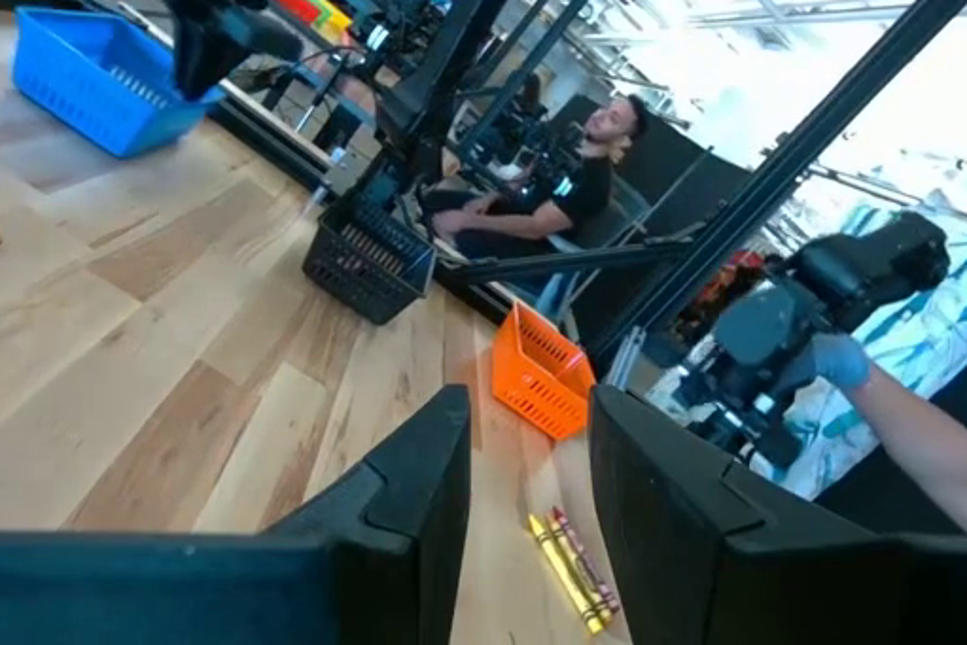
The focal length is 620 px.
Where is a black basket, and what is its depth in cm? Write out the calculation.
Position in the image: (369, 263)
Endpoints: (318, 227), (422, 296)
Apparent size = √((422 - 318)² + (296 - 227)²) = 125 px
Actual size ≈ 10.6 cm
Distance = focal length · actual size / apparent size = 620 · 10.6 / 125 = 52.6 cm
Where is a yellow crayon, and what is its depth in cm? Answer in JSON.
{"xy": [542, 534], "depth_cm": 46.9}
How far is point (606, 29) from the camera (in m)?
4.01
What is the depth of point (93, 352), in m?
0.32
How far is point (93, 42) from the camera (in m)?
0.53
